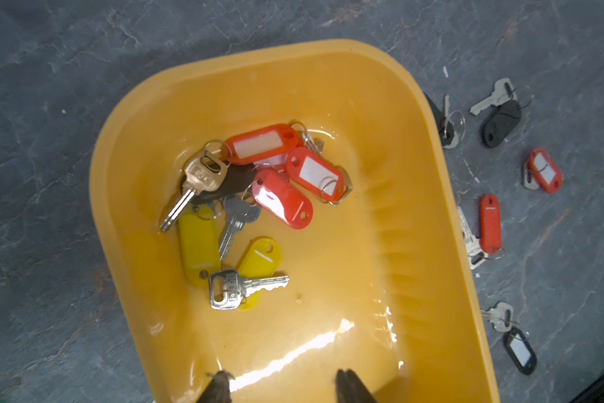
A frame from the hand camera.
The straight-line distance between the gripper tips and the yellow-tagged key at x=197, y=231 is ten centimetres.
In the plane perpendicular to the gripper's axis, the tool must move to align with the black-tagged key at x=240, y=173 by three centimetres to the left and five centimetres up.
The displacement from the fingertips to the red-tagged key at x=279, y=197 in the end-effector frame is zero centimetres to the left, three centimetres up and ten centimetres forward.
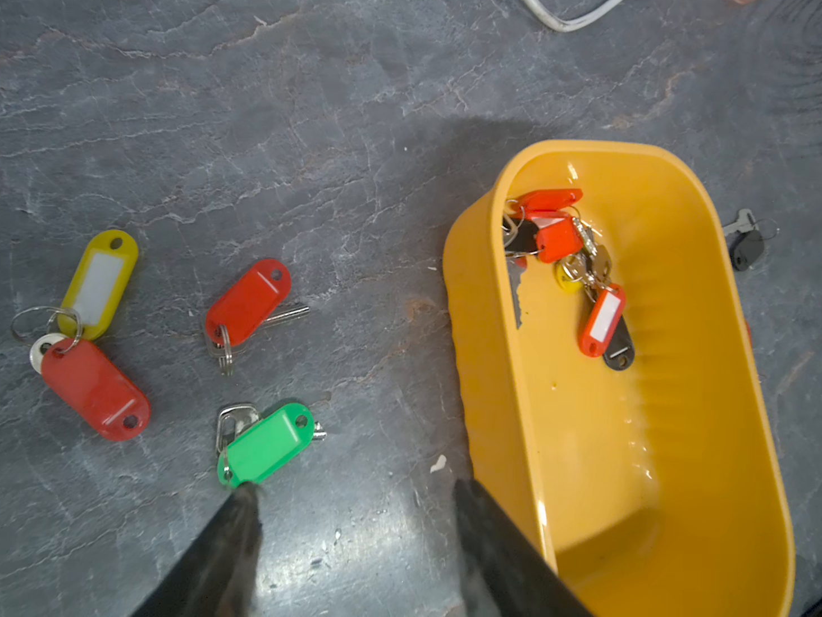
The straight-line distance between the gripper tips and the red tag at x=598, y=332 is twenty-two centimetres.
